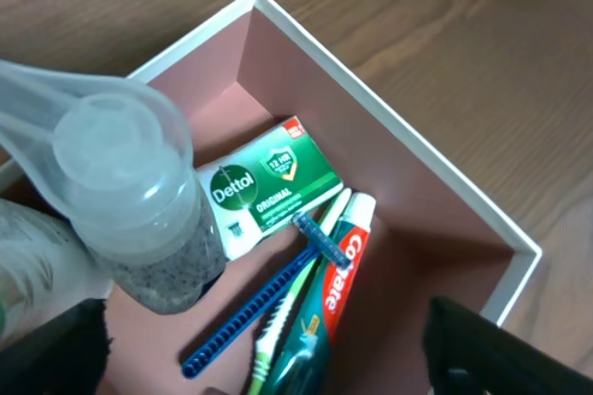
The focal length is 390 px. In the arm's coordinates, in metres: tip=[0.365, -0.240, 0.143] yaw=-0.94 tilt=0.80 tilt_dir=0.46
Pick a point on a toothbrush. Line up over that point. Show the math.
Toothbrush: at (267, 342)
Going straight down, the gripper lands at: (211, 315)
Error right in the image: about 0.031 m
Error up in the image: about -0.014 m
Image right, in the arm's axes = (cos(yaw), sin(yaw)) = (cos(-0.94), sin(-0.94)) = (0.590, -0.808)
Image up, in the arm's axes = (-sin(yaw), cos(yaw)) = (0.808, 0.590)
Move = error right * image right + error up * image up = 0.031 * (0.590, -0.808) + (-0.014) * (0.808, 0.590) = (0.007, -0.033) m
Target = tip + move = (0.365, -0.240) + (0.007, -0.033) = (0.372, -0.273) m
Length of the move = sqrt(0.007^2 + (-0.033)^2) = 0.034 m
Lined up before moving (within 0.02 m)? 0.034 >= 0.02, so no
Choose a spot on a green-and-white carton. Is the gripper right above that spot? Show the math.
Green-and-white carton: at (274, 179)
Going straight down, the gripper lands at: (211, 315)
Error right in the image: about 0.031 m
Error up in the image: about 0.078 m
Image right, in the arm's axes = (cos(yaw), sin(yaw)) = (cos(-0.94), sin(-0.94)) = (0.590, -0.808)
Image up, in the arm's axes = (-sin(yaw), cos(yaw)) = (0.808, 0.590)
Move = error right * image right + error up * image up = 0.031 * (0.590, -0.808) + 0.078 * (0.808, 0.590) = (0.081, 0.021) m
Target = tip + move = (0.365, -0.240) + (0.081, 0.021) = (0.446, -0.219) m
Length of the move = sqrt(0.081^2 + 0.021^2) = 0.084 m
Lined up (within 0.02 m)? 0.084 >= 0.02, so no
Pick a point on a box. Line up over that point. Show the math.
Box: at (247, 72)
Going straight down, the gripper lands at: (211, 315)
Error right in the image: about 0.014 m
Error up in the image: about 0.152 m
Image right, in the arm's axes = (cos(yaw), sin(yaw)) = (cos(-0.94), sin(-0.94)) = (0.590, -0.808)
Image up, in the arm's axes = (-sin(yaw), cos(yaw)) = (0.808, 0.590)
Move = error right * image right + error up * image up = 0.014 * (0.590, -0.808) + 0.152 * (0.808, 0.590) = (0.131, 0.078) m
Target = tip + move = (0.365, -0.240) + (0.131, 0.078) = (0.496, -0.162) m
Length of the move = sqrt(0.131^2 + 0.078^2) = 0.152 m
Lined up before moving (within 0.02 m)? 0.152 >= 0.02, so no
